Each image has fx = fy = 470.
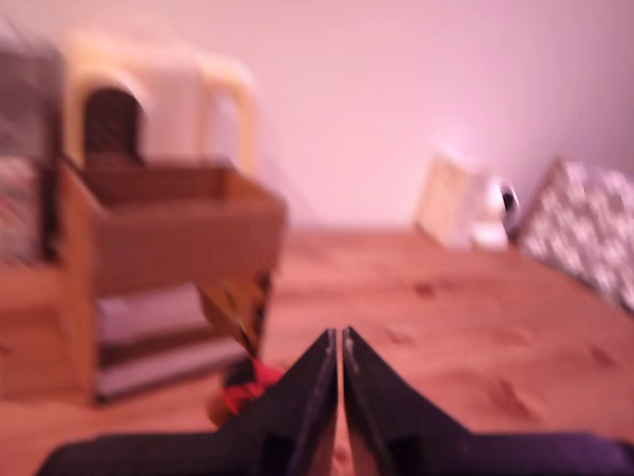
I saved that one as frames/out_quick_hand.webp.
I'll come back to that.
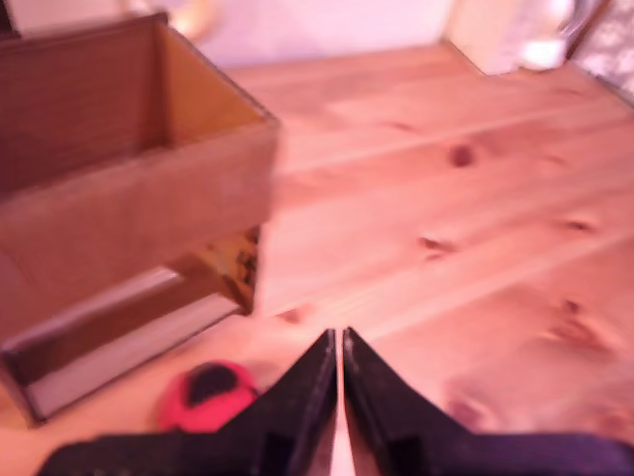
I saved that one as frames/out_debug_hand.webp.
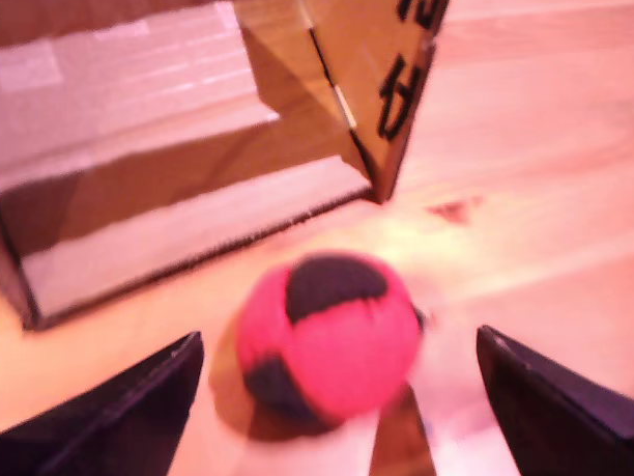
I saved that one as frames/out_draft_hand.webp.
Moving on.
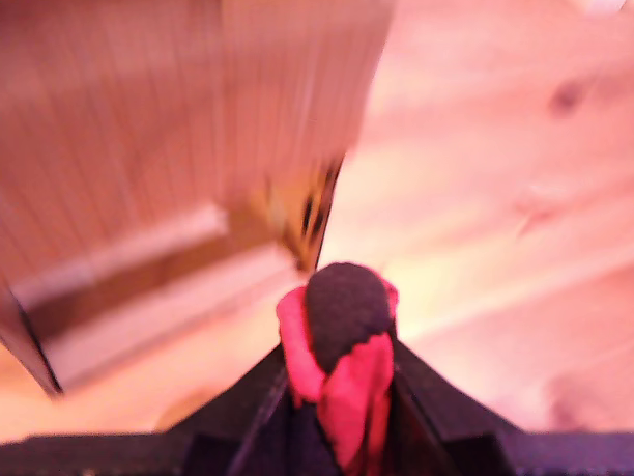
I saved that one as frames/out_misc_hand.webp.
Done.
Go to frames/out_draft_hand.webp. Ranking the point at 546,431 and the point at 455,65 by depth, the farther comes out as the point at 455,65.
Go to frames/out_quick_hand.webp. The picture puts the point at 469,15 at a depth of 73.5 centimeters.
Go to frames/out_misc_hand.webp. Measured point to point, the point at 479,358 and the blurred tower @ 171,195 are 19.6 centimeters apart.
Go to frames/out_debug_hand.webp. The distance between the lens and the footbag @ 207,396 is 26.9 centimeters.
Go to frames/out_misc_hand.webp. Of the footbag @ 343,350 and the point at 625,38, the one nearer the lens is the footbag @ 343,350.
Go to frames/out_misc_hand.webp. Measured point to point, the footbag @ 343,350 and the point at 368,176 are 24.2 centimeters apart.
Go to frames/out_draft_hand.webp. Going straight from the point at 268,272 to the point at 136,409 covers 9.2 centimeters.
